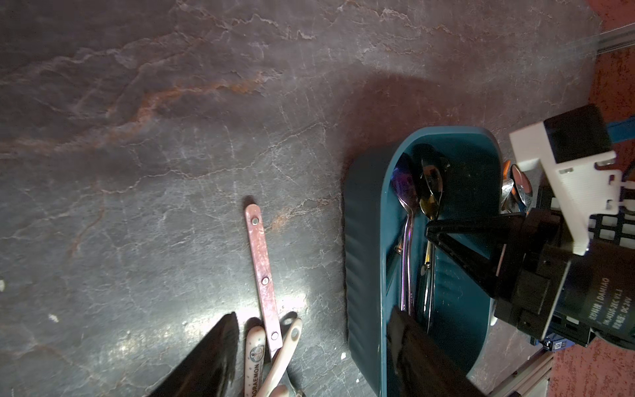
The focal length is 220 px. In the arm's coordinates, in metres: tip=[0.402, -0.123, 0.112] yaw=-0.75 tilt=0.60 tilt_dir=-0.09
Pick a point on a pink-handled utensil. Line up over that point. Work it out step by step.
Pink-handled utensil: at (261, 261)
Going straight down, the gripper lands at: (260, 255)
Error right in the picture: about 0.001 m
Error up in the picture: about -0.005 m
Picture right, in the arm's axes = (cos(yaw), sin(yaw)) = (cos(-0.75), sin(-0.75)) = (0.732, -0.682)
Picture up, in the arm's axes = (-sin(yaw), cos(yaw)) = (0.682, 0.732)
Move = error right * picture right + error up * picture up = 0.001 * (0.732, -0.682) + (-0.005) * (0.682, 0.732) = (-0.003, -0.004) m
Target = tip + move = (0.402, -0.123) + (-0.003, -0.004) = (0.399, -0.127) m
Distance to move = sqrt((-0.003)^2 + (-0.004)^2) = 0.005 m
Lined up before moving (within 0.02 m)? 0.005 < 0.02, so yes
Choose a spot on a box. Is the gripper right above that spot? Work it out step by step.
Box: at (364, 261)
Going straight down, the gripper lands at: (260, 255)
Error right in the picture: about 0.077 m
Error up in the picture: about -0.009 m
Picture right, in the arm's axes = (cos(yaw), sin(yaw)) = (cos(-0.75), sin(-0.75)) = (0.732, -0.682)
Picture up, in the arm's axes = (-sin(yaw), cos(yaw)) = (0.682, 0.732)
Move = error right * picture right + error up * picture up = 0.077 * (0.732, -0.682) + (-0.009) * (0.682, 0.732) = (0.050, -0.059) m
Target = tip + move = (0.402, -0.123) + (0.050, -0.059) = (0.452, -0.182) m
Distance to move = sqrt(0.050^2 + (-0.059)^2) = 0.077 m
Lined up (within 0.02 m)? 0.077 >= 0.02, so no
